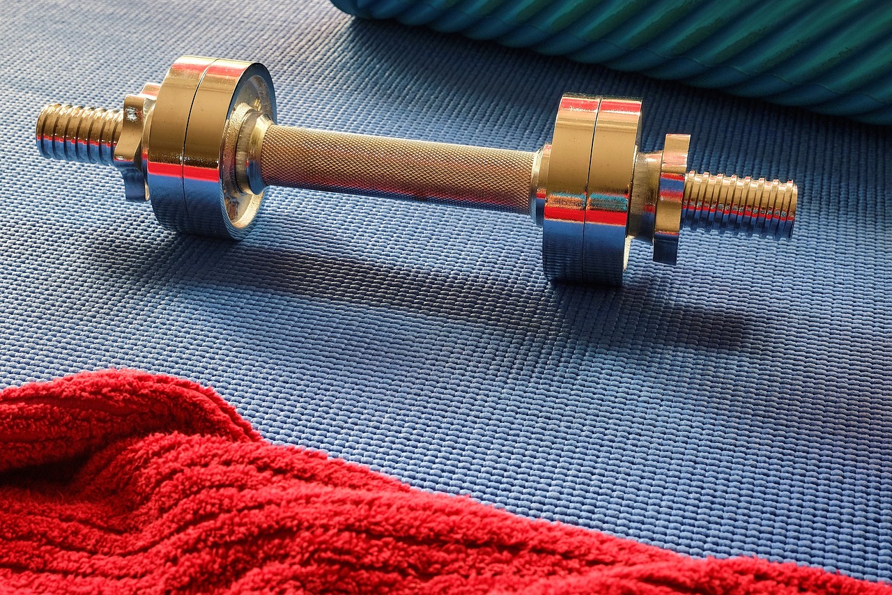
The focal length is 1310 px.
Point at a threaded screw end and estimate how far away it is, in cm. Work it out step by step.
Pixel: (739, 204)
Endpoints: (681, 198), (795, 210)
Span in the image = √((795 − 681)² + (210 − 198)²) = 115 px
Real span ≈ 5.0 cm
Distance = focal length × real span ÷ span in the image = 1310 × 5.0 ÷ 115 = 57.0 cm
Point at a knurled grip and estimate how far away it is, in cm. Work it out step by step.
Pixel: (397, 168)
Endpoints: (260, 155), (528, 181)
Span in the image = √((528 − 260)² + (181 − 155)²) = 269 px
Real span ≈ 12.4 cm
Distance = focal length × real span ÷ span in the image = 1310 × 12.4 ÷ 269 = 60.4 cm
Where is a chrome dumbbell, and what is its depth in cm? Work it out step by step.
Pixel: (556, 184)
Endpoints: (37, 126), (791, 212)
Span in the image = √((791 − 37)² + (212 − 126)²) = 759 px
Real span ≈ 34.4 cm
Distance = focal length × real span ÷ span in the image = 1310 × 34.4 ÷ 759 = 59.4 cm
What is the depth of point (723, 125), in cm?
72.6
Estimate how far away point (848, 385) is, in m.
0.562
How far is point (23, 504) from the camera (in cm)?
48.9
